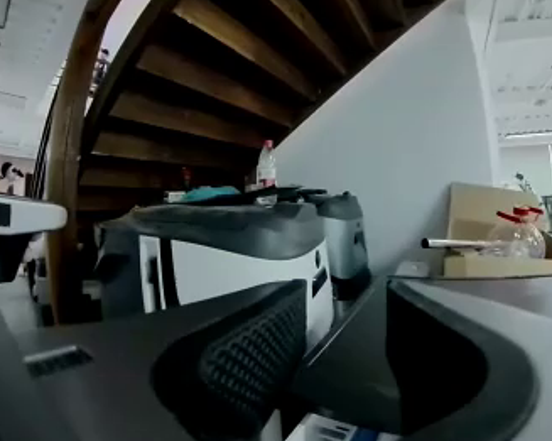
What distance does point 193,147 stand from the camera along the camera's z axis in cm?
164.7

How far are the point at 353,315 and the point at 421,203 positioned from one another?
47.66 inches

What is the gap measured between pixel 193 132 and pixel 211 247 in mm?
1034

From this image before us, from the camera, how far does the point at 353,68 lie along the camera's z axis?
1463mm

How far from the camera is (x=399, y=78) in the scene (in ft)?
4.424

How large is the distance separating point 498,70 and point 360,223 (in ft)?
9.528

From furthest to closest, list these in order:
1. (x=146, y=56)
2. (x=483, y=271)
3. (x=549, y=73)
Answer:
1. (x=549, y=73)
2. (x=146, y=56)
3. (x=483, y=271)

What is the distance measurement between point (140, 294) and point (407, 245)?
57.06 inches

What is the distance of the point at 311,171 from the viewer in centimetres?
179.9

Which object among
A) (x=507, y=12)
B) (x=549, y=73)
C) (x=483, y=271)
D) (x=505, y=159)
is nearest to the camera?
(x=483, y=271)

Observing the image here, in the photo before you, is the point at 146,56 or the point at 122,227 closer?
the point at 122,227

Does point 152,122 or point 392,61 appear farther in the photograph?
point 392,61

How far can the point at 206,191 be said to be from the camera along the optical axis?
0.881m

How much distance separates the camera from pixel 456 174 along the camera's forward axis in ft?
4.199

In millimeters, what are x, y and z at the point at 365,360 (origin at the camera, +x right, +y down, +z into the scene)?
(123, 218, 364)

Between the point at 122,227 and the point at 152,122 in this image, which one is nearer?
the point at 122,227

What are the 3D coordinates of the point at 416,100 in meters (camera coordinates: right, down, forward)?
(0.878, -0.748, 1.325)

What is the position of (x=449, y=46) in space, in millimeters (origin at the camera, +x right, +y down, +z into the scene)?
(1099, -1107, 1133)

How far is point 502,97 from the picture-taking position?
8.278 feet

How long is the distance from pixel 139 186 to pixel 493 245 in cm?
192.8

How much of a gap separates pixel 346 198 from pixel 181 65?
1.034 meters

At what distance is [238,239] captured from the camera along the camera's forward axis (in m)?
0.573

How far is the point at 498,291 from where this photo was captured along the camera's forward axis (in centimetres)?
46.8
